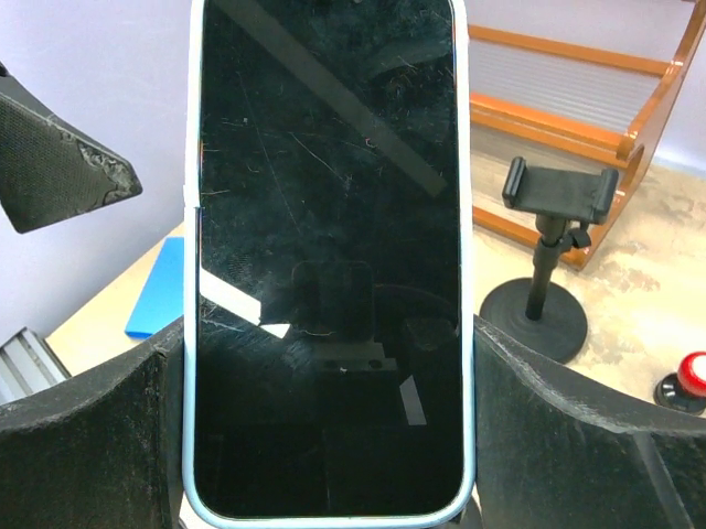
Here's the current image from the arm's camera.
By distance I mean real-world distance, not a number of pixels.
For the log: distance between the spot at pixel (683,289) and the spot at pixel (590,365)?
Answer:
~14.4 centimeters
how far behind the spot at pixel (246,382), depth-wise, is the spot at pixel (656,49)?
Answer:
~41.3 centimeters
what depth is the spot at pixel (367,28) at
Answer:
~12.9 centimeters
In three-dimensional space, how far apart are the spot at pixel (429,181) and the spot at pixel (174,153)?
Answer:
~65.8 centimeters
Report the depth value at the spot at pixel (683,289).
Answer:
~53.4 centimeters
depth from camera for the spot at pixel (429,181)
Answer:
~12.5 centimeters
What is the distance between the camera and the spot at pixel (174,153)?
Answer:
~70.2 centimeters
